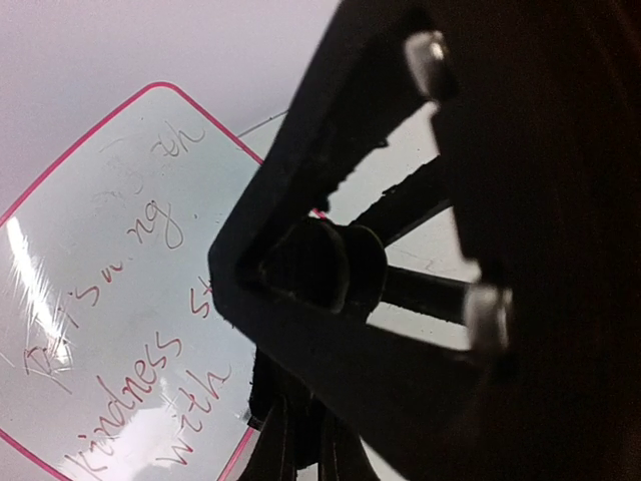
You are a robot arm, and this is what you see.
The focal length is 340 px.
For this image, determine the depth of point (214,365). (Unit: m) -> 0.263m
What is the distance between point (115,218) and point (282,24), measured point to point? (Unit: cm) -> 54.0cm
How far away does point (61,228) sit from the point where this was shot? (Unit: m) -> 0.224m
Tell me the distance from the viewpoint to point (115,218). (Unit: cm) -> 25.1cm
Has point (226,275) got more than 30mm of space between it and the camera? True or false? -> true
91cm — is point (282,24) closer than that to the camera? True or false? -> true
